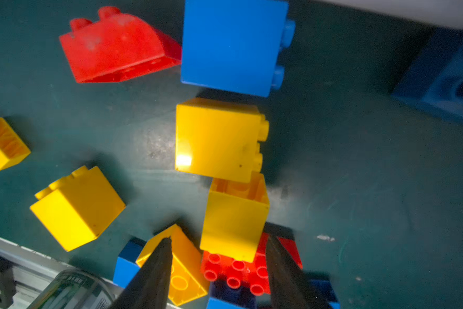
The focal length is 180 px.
Question: Up or down in the image: which way must the yellow brick at (234, 217) move to reach the red brick at (234, 268)? Format: JSON
Answer: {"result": "down"}

Question: Would a 2.2 centimeters advance along the gripper axis move the fingertips beyond the level of the yellow brick at (234, 217)? Format: JSON
Answer: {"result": true}

Question: From the red brick at (234, 268), is the gripper toward the right or left edge of the image? Format: JSON
Answer: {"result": "left"}

Question: How should the gripper move sideways to get away from the yellow brick at (234, 217): to the left or to the right? Format: JSON
Answer: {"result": "left"}

Question: If we drive the gripper forward 3 centimeters, do the fingertips go past the point where they'd be even with the red brick at (234, 268)? Format: JSON
Answer: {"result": true}

